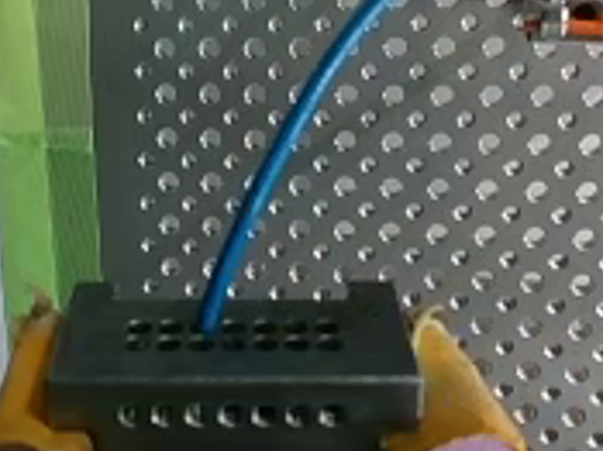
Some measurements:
Measured from the camera, the surface at column 263, row 363 is 5 inches away.
The straight-line distance between the surface at column 463, row 39 and the surface at column 105, row 177 is 7 inches.
The distance from the camera to the surface at column 298, row 318 comes out to 5 inches.
